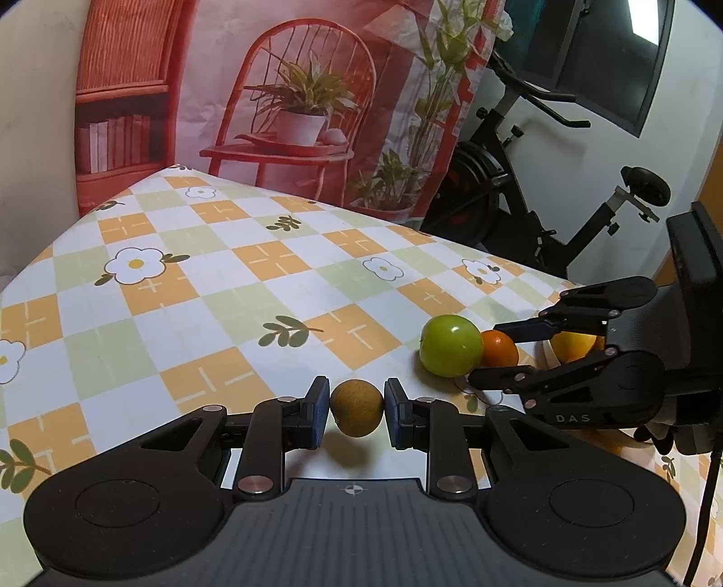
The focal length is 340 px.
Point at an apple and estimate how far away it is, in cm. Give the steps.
Position in the image: (451, 346)
Endpoints: (449, 377), (453, 315)
Size in the image = √((453 - 449)² + (377 - 315)²) = 62 px
True size ≈ 4.3 cm
Depth = focal length × true size / size in the image = 340 × 4.3 / 62 = 23.6 cm
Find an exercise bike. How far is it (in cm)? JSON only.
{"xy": [515, 192], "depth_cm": 115.4}
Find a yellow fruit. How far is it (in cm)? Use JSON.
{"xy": [574, 346], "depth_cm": 26.3}
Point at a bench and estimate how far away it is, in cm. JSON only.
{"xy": [190, 289], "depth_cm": 23.6}
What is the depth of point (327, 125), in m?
0.782
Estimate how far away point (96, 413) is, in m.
0.136
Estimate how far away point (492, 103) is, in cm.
113.7
